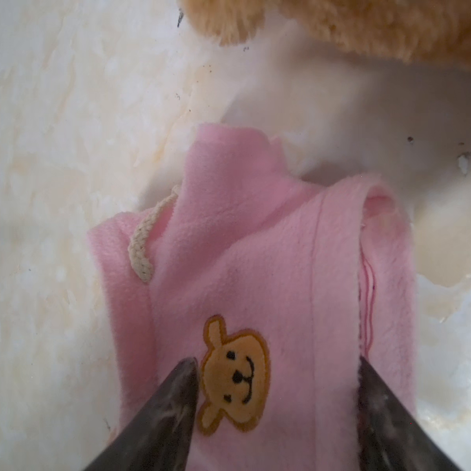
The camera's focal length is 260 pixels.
* **the emblem at pixel <234, 379> lateral side:** Left.
* **tool-frame up/down offset to the emblem at pixel <234, 379>:** 0.3 centimetres down.
* **depth reading for the emblem at pixel <234, 379>:** 9.6 centimetres.
